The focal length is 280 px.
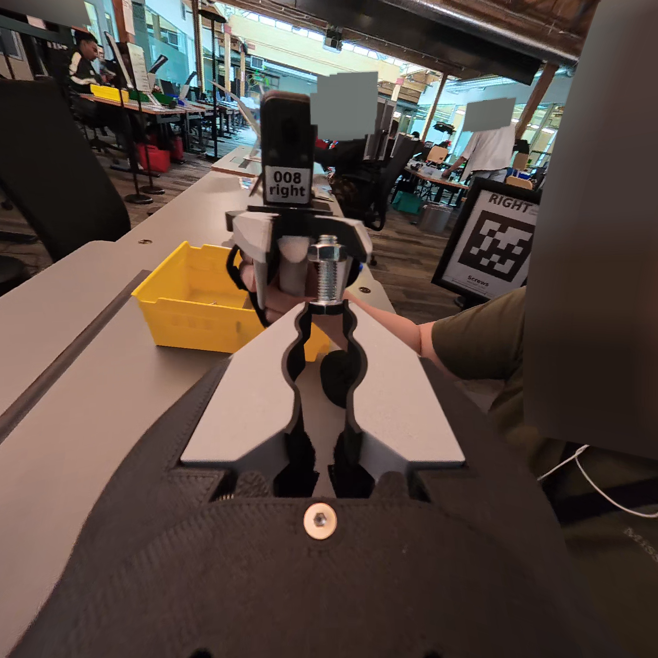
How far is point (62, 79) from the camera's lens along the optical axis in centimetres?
293.1

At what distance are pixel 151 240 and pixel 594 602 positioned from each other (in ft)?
3.476

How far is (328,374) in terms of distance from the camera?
1.510 feet

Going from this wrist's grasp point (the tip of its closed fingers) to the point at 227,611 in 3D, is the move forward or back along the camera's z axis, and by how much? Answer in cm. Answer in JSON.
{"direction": "back", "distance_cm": 11.2}

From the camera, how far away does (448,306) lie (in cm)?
238.1

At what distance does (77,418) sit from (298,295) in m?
0.322

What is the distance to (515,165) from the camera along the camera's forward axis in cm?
426.8

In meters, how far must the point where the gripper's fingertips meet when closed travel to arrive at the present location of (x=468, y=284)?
0.802

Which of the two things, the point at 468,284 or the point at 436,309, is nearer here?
the point at 468,284

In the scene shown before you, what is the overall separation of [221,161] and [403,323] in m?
1.958

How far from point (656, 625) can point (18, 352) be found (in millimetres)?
722

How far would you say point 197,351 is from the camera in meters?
0.462

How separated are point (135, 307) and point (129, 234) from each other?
438 millimetres

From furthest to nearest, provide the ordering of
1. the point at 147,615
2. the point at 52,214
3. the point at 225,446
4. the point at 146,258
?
1. the point at 52,214
2. the point at 146,258
3. the point at 225,446
4. the point at 147,615

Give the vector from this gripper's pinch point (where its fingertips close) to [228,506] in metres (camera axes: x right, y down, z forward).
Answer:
(-0.018, 0.048, -0.101)

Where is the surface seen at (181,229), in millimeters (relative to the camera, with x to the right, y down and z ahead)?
(-485, -327, 907)

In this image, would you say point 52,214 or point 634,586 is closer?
point 634,586

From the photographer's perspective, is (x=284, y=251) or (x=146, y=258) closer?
(x=284, y=251)

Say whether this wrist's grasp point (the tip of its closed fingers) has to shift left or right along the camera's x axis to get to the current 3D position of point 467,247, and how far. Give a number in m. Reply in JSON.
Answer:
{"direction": "right", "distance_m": 0.393}

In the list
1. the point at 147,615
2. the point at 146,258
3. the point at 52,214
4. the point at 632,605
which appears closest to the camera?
the point at 147,615

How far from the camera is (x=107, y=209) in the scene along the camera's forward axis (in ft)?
3.096

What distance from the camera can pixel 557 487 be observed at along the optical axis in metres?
0.284

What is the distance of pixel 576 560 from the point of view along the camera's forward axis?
0.253 meters

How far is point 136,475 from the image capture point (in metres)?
0.061

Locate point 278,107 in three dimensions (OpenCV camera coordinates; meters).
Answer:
(-0.038, -0.168, 0.209)

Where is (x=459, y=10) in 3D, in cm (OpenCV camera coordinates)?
(196.3, -481.4, 416.7)

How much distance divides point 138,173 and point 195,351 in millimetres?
4390
